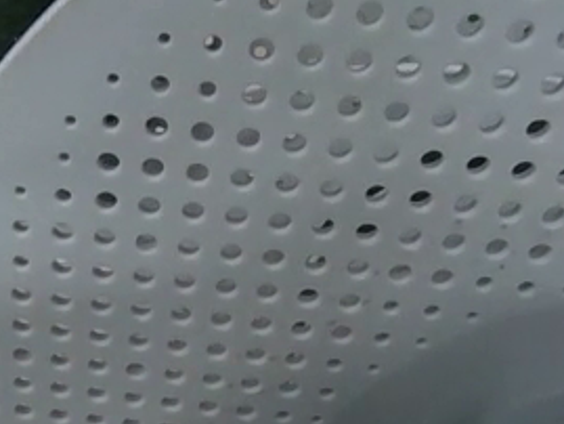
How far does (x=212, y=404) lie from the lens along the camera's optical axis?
10.4 centimetres

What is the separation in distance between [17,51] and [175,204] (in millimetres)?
21

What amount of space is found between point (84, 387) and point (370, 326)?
3.3 centimetres

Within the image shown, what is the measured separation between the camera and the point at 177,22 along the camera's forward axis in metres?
0.083

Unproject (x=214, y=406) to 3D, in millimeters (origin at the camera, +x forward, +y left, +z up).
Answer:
(104, 8, -23)

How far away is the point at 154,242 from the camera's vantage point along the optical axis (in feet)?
0.311

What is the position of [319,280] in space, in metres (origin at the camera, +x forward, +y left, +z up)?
(0.097, -0.004, -0.007)

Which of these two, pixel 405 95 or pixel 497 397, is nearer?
pixel 405 95

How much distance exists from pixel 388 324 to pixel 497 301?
1.2 centimetres

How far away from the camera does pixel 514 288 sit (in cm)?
9.9

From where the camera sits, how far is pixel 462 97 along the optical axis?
0.286ft

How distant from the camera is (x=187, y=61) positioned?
0.278ft

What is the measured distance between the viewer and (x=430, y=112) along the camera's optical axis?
0.289 feet

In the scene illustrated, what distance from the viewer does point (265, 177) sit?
0.091 m

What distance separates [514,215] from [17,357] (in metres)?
0.056

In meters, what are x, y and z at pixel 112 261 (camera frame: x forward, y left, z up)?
(0.095, 0.018, -0.005)

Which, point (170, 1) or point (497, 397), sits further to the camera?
point (497, 397)

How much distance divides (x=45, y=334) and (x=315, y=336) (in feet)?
0.099

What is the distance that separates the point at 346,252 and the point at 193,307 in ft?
0.057

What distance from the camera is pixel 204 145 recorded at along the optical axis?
3.50 inches
